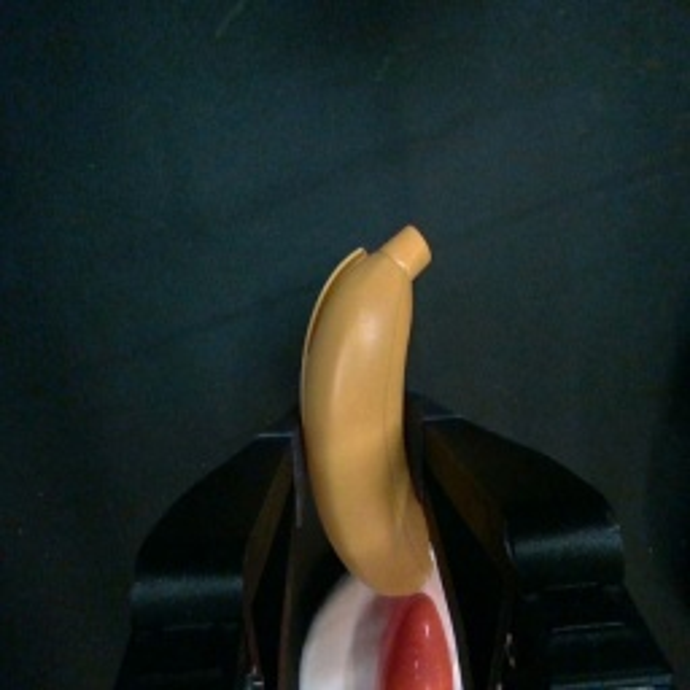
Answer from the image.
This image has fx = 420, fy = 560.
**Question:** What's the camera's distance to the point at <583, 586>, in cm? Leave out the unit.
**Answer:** 7.2

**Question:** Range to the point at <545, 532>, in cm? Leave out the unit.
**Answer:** 7.2

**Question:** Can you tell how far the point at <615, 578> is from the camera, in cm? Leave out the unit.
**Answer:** 7.2

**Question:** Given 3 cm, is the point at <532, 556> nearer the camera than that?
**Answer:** no

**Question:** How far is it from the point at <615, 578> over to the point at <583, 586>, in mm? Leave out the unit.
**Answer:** 6

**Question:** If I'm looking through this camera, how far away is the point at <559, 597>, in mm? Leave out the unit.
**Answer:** 71

